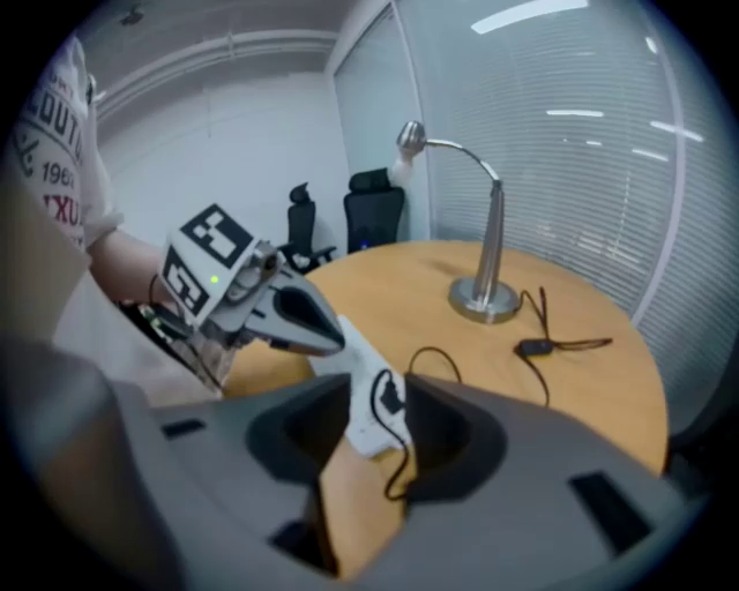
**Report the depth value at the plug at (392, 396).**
163 mm

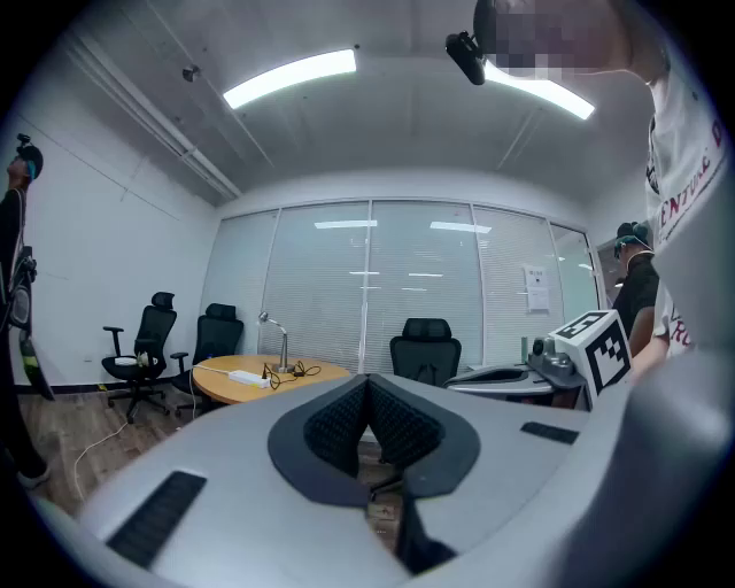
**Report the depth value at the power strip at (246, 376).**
729 mm

